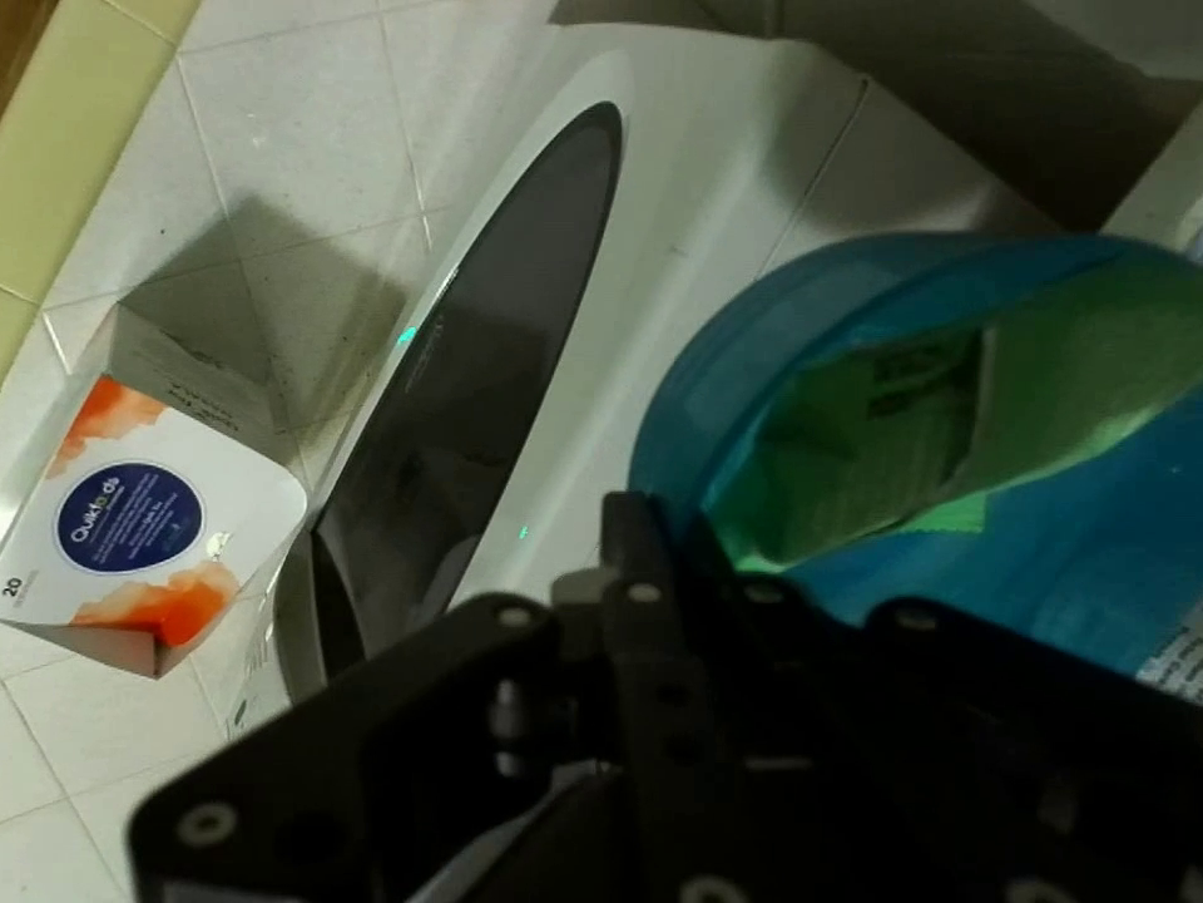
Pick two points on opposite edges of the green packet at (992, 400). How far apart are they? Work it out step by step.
Actual size ≈ 2.7 cm
Edges: (966, 323), (1020, 482)
Size in pixels = √((1020 - 966)² + (482 - 323)²) = 168 px
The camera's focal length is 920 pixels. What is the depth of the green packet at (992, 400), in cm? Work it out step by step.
Distance = focal length × actual size / size in pixels = 920 × 2.7 / 168 = 14.8 cm
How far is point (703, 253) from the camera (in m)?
0.312
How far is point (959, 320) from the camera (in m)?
0.150
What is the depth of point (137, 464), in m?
0.425
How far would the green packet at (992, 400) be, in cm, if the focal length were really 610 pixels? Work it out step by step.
Distance = focal length × actual size / size in pixels = 610 × 2.7 / 168 = 9.8 cm
